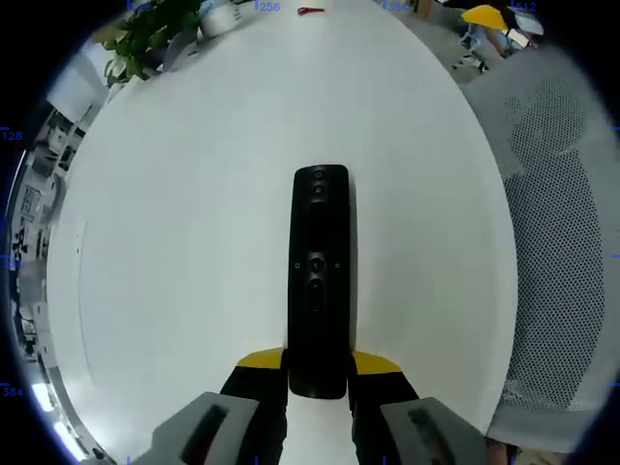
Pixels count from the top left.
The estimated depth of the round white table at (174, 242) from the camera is 15 cm.
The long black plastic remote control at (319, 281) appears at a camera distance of 11 cm.
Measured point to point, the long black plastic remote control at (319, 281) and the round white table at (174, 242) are 14 cm apart.
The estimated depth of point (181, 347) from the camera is 13 cm.
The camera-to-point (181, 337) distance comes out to 13 cm.
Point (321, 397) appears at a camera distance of 10 cm.
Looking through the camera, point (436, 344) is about 12 cm away.
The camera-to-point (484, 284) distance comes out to 13 cm.
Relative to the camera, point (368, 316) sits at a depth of 13 cm.
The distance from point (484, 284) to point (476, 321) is 3 cm.
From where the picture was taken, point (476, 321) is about 12 cm away.
